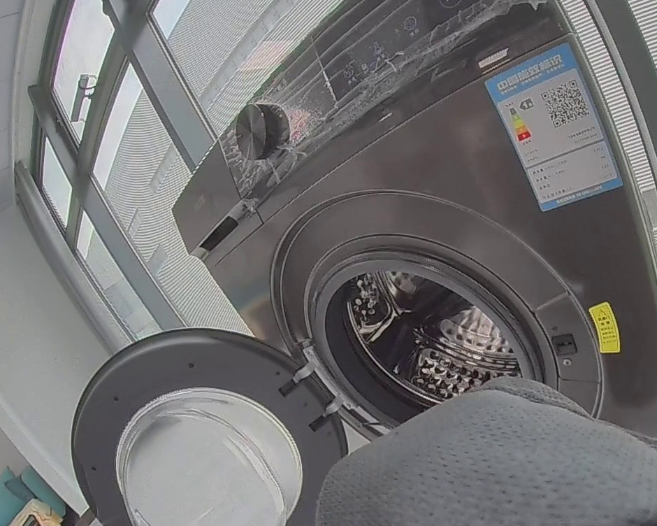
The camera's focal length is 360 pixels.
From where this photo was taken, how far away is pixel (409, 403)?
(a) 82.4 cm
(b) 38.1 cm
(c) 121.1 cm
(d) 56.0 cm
(d) 56.0 cm
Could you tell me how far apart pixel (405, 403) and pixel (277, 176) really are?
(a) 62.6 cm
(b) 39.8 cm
(b) 39.8 cm
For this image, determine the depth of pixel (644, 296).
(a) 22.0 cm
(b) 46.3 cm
(a) 22.0 cm
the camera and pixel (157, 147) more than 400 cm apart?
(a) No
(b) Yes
(a) No
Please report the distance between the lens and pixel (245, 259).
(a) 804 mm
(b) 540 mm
(b) 540 mm
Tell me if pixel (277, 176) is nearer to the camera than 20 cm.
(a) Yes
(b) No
(b) No
